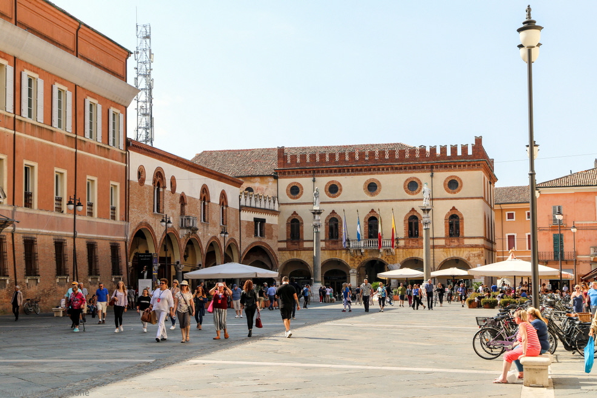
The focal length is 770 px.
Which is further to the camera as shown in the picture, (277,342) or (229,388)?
(277,342)

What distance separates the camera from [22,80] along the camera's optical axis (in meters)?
28.9

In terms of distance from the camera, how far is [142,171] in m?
38.7

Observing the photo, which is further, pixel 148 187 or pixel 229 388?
pixel 148 187

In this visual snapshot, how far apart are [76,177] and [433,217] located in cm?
3089

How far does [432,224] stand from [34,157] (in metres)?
33.6

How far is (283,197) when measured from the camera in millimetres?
59969

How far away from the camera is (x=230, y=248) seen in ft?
170

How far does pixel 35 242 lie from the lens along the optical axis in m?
29.5

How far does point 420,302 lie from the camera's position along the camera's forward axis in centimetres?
3562

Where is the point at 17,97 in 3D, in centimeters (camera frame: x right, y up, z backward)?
(-1049, 380, -2855)

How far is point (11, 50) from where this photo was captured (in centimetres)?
2809

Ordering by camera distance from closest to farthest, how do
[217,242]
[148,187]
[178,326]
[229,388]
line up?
[229,388]
[178,326]
[148,187]
[217,242]

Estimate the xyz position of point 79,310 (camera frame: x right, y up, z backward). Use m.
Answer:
(-5.92, -3.02, -20.72)

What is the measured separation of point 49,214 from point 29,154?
8.60ft

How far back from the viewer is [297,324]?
23500 mm

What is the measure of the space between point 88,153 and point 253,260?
81.5 feet

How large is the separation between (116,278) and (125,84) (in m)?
9.24

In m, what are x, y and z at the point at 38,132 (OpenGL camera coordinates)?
(-10.18, 2.59, -29.95)

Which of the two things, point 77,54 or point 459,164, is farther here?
point 459,164

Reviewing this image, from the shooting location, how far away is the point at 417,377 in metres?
11.3

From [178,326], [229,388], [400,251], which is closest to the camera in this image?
[229,388]

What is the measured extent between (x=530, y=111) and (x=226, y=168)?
51293 millimetres
